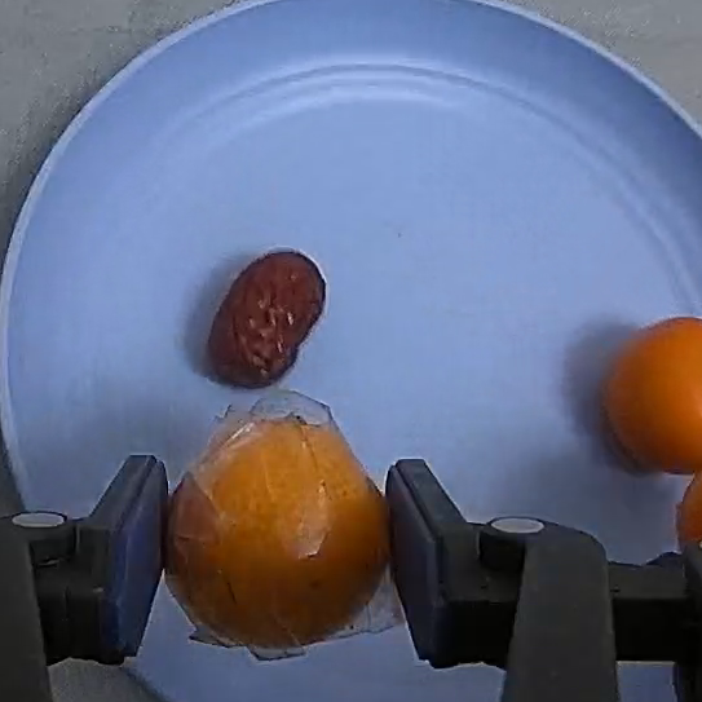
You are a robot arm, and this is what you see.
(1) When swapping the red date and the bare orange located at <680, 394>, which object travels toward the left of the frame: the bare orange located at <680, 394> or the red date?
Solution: The bare orange.
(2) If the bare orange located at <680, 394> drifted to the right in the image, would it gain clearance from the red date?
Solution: Yes.
